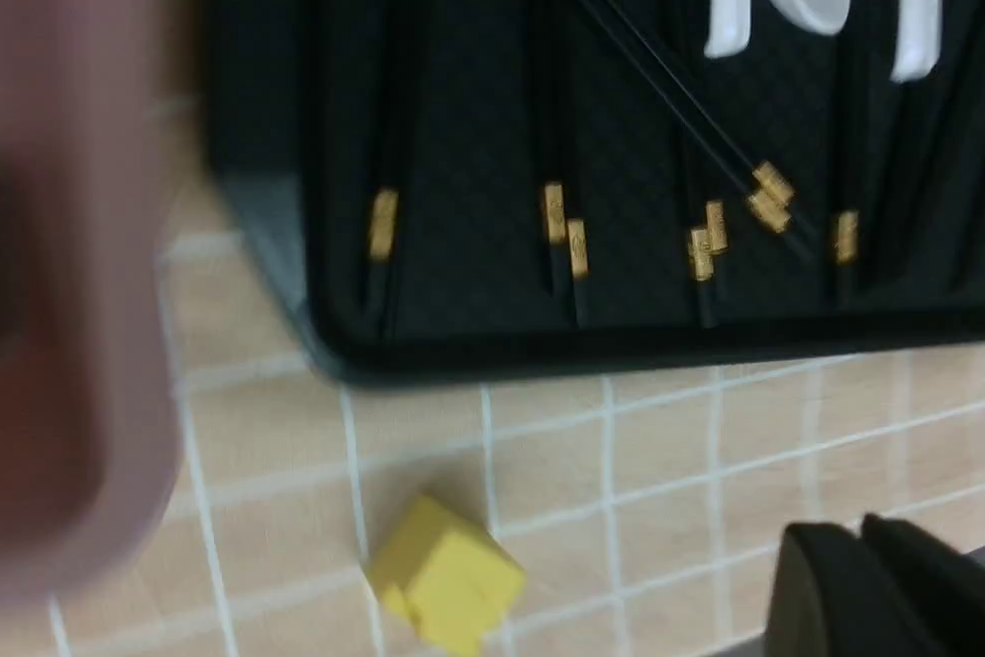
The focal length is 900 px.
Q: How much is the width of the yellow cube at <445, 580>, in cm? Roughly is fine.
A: 5 cm
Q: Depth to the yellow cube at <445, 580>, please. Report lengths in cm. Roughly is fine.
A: 29 cm
